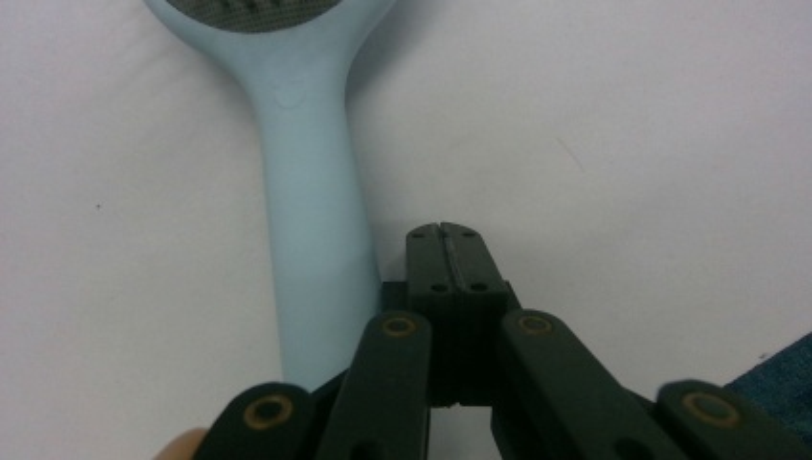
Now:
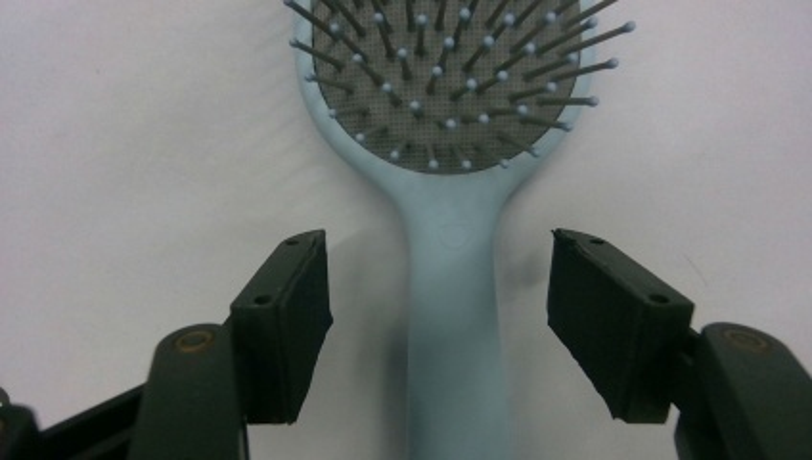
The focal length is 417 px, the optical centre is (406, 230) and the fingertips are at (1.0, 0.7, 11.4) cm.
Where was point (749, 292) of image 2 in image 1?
[630, 176]
